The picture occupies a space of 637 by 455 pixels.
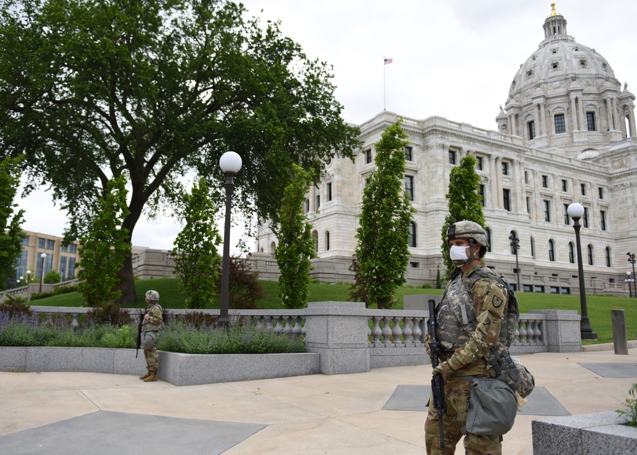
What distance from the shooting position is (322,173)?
27750 mm

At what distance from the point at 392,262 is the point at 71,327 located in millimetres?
11468

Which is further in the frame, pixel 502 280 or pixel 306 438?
pixel 306 438

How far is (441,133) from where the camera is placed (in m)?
59.3

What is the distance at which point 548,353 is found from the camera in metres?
14.6

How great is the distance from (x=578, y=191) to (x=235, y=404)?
273 ft

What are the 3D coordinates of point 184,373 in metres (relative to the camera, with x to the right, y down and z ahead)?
(-2.46, 2.68, 9.33)

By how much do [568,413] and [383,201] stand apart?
14340 millimetres

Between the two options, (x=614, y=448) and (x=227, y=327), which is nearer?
(x=614, y=448)

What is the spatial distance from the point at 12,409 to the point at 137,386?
2.49 meters

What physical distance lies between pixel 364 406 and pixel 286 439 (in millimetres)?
2137

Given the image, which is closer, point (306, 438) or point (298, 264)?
point (306, 438)

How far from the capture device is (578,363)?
478 inches

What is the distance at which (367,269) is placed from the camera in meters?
19.8

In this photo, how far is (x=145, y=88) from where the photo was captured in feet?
70.0

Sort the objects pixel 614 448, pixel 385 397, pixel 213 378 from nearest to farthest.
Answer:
1. pixel 614 448
2. pixel 385 397
3. pixel 213 378

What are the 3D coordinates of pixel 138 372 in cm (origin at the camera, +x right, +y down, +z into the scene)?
(-389, 313, 1101)

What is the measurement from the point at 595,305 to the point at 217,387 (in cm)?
3017

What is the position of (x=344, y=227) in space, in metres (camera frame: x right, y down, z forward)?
(2.97, -0.04, 57.12)

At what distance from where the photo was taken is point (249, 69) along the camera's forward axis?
74.5ft

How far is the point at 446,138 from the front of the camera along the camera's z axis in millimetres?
59812

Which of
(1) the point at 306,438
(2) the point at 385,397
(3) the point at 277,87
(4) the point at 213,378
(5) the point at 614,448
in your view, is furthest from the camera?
(3) the point at 277,87

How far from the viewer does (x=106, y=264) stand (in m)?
18.7
